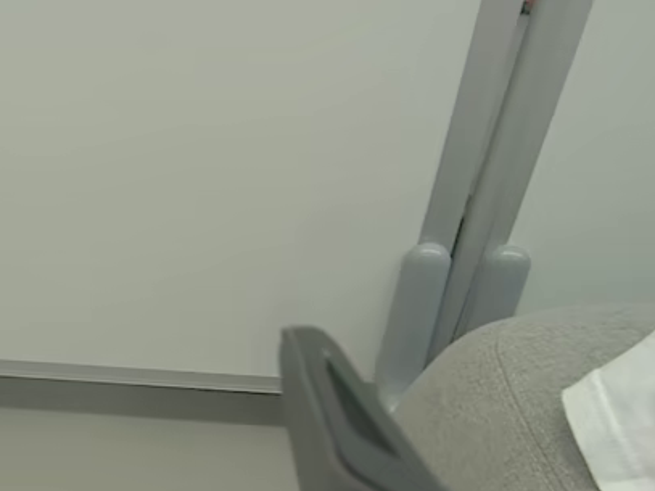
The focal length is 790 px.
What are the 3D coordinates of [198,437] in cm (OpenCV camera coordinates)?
(-12.7, 19.6, 80.1)

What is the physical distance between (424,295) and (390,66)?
20.8 centimetres

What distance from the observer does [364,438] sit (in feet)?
0.309

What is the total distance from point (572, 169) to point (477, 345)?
30.5 cm

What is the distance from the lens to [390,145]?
695mm

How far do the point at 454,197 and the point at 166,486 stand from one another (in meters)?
0.367

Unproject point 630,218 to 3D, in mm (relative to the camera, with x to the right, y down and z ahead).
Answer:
(245, -22, 767)

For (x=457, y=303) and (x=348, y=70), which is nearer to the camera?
(x=348, y=70)

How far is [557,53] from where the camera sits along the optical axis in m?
0.686

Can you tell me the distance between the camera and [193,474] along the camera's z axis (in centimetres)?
75.7

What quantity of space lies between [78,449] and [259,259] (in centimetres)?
26.4

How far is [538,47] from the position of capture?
68.2 cm

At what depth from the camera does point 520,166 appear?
2.385ft

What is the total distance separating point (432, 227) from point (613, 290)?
0.592 ft

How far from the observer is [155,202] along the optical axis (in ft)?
2.230

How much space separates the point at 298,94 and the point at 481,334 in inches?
10.42

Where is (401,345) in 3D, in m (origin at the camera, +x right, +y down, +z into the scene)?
(0.065, 0.093, 0.781)

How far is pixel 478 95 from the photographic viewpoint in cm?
69.3

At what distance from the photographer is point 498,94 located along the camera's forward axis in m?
0.696
